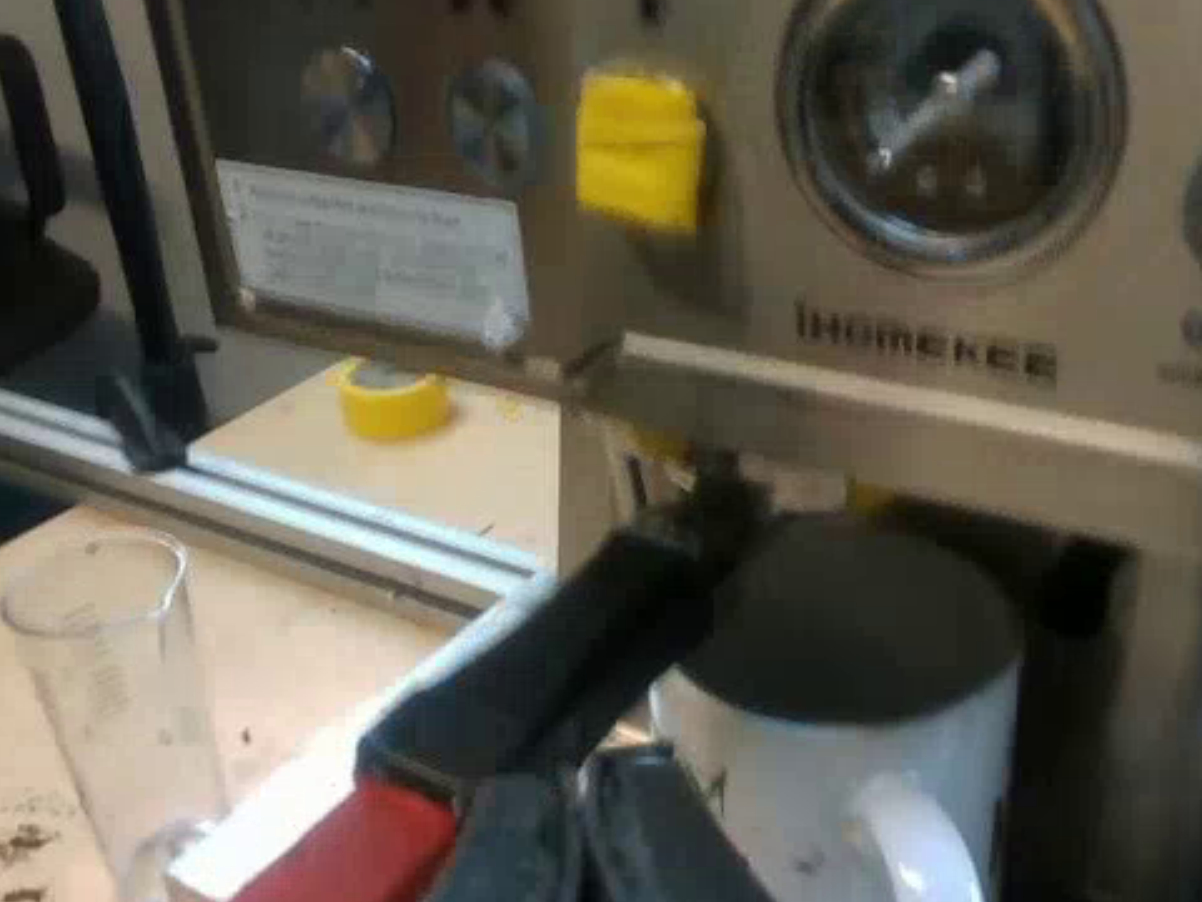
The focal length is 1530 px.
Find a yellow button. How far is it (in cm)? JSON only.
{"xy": [639, 129], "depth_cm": 22.5}
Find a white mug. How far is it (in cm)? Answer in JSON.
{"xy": [840, 720], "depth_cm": 30.7}
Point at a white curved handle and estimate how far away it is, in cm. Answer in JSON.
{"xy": [922, 850], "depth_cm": 29.6}
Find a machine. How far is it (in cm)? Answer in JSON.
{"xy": [955, 211], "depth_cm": 20.9}
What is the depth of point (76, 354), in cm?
152.1
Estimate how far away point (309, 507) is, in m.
0.659
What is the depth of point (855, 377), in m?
0.231
